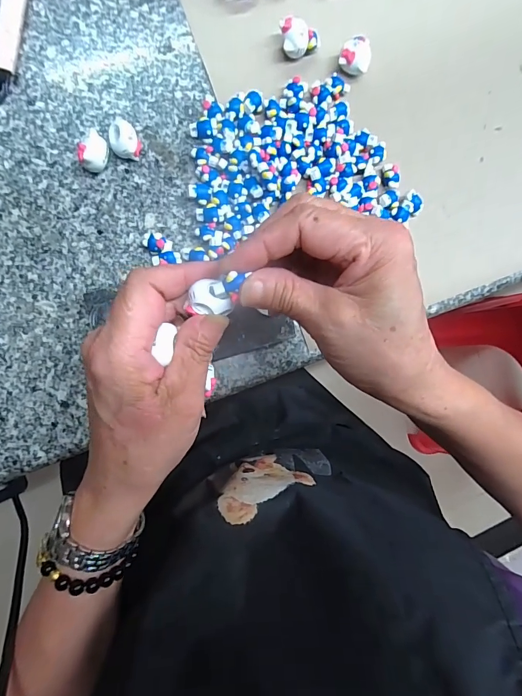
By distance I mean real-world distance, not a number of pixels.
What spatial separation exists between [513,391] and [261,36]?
1131 mm

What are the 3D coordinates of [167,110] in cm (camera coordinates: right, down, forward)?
(-7.8, -19.6, 31.8)

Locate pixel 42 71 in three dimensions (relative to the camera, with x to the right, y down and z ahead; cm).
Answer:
(-17.3, -21.8, 30.4)

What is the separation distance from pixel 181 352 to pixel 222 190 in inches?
6.70

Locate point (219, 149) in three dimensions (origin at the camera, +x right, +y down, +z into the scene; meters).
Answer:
(-0.034, -0.160, 0.311)

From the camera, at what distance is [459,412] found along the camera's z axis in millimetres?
198

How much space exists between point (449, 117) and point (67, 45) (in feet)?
1.099

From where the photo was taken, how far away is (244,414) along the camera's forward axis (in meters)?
0.444

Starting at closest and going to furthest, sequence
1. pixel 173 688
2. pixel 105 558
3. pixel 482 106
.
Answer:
pixel 173 688
pixel 105 558
pixel 482 106

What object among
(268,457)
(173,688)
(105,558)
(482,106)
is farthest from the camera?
(482,106)

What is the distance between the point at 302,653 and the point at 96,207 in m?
0.322

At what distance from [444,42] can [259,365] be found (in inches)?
13.43

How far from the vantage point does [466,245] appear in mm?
345

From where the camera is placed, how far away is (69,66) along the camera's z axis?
12.14 inches

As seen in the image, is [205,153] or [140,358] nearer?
[140,358]

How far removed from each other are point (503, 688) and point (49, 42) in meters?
0.487

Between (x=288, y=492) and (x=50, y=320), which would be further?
(x=50, y=320)

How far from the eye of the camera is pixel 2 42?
29.5 cm

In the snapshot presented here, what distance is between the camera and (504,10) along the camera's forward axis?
1.217 ft

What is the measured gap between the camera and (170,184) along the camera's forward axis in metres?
0.314

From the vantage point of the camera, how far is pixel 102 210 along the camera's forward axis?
303 millimetres

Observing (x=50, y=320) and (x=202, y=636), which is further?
(x=50, y=320)

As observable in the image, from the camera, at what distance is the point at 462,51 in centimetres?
36.2
